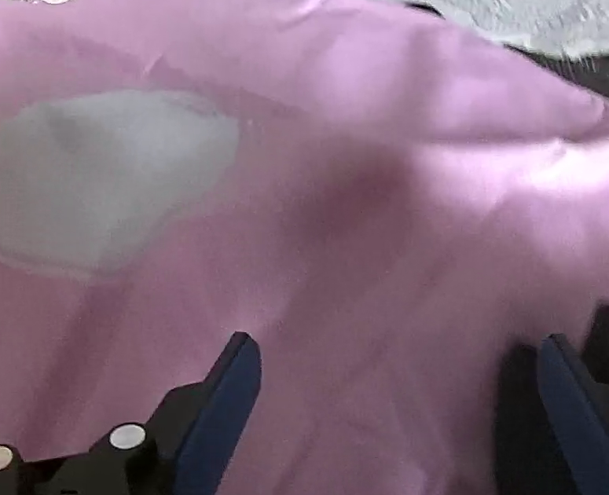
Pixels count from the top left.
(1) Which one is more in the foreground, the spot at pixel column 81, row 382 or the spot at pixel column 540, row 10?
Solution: The spot at pixel column 81, row 382
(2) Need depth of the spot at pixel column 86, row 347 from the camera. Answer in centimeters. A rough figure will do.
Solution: 16 centimetres
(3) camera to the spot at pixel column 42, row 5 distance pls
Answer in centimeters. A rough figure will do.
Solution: 38 centimetres
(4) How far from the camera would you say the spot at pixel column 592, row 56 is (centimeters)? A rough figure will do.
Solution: 40 centimetres
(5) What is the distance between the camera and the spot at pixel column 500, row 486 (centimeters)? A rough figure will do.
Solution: 13 centimetres
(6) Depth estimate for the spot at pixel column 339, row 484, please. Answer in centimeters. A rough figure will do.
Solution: 13 centimetres
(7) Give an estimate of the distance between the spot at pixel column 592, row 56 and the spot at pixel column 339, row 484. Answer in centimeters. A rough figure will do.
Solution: 47 centimetres
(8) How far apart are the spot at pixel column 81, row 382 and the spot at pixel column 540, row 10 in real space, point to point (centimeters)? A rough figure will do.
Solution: 49 centimetres
